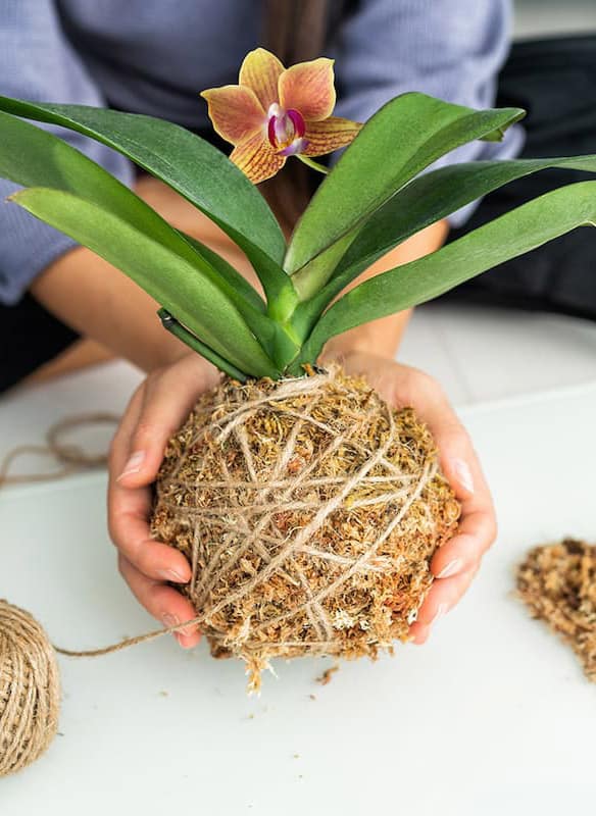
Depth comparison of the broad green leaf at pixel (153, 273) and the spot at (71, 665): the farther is the spot at (71, 665).
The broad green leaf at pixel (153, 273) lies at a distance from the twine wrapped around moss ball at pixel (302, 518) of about 0.115 m.
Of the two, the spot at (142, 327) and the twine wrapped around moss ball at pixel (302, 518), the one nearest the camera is the twine wrapped around moss ball at pixel (302, 518).
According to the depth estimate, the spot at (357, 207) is 0.580 m from the camera.
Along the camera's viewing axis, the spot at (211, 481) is 0.592 m out.
